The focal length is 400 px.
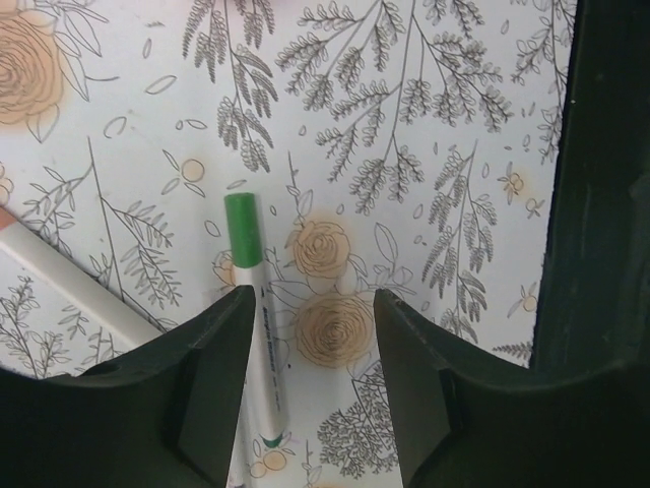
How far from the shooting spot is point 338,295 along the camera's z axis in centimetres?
18.9

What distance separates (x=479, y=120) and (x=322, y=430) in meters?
0.170

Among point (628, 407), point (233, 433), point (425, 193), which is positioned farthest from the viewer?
point (425, 193)

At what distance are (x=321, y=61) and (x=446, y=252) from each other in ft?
0.339

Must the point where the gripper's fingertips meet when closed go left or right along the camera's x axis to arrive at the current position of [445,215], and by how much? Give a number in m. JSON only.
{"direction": "right", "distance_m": 0.062}

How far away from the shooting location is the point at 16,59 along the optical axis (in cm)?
14.6

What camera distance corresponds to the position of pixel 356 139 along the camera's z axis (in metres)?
0.172

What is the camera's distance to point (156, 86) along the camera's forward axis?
0.510 ft

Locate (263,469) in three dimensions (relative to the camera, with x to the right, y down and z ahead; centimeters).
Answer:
(-2.8, 11.5, 20.6)

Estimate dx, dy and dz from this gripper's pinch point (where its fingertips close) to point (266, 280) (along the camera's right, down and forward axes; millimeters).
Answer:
(-22, -3, 32)

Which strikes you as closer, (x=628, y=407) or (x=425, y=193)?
(x=628, y=407)

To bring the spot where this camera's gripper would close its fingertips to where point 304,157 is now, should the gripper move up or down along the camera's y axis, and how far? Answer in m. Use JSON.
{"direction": "up", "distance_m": 0.057}

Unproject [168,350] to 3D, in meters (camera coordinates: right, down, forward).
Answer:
(-0.032, 0.022, 0.086)

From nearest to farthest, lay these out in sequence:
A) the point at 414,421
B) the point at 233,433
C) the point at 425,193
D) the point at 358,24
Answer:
the point at 414,421
the point at 233,433
the point at 358,24
the point at 425,193

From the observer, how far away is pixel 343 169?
175mm

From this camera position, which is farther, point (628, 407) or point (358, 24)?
point (358, 24)

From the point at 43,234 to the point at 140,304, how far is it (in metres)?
0.048

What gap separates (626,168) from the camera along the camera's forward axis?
196mm

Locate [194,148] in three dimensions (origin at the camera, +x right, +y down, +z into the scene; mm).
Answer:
(-50, -40, 163)

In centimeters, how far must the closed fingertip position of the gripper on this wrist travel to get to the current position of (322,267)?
3.6

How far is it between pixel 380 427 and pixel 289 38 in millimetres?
192

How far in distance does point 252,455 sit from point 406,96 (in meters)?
0.189

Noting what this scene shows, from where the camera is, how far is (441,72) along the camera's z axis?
17.1cm

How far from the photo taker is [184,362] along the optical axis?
0.079 metres

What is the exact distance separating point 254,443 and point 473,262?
0.143 m

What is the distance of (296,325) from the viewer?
18.9 centimetres

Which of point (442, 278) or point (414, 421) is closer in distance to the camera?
point (414, 421)
